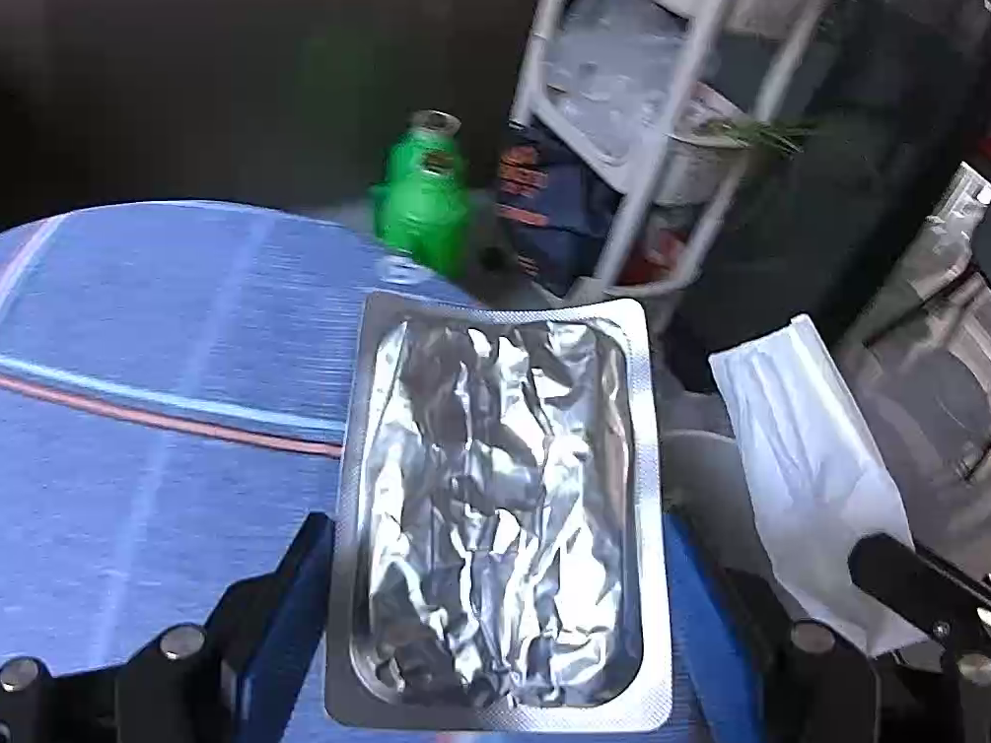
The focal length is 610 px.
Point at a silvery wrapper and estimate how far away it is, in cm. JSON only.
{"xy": [496, 588], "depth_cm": 11.1}
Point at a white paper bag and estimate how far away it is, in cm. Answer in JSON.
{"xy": [819, 482], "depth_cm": 16.4}
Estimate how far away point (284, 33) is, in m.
0.872
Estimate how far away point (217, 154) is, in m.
0.982
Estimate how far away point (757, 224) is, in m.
0.901
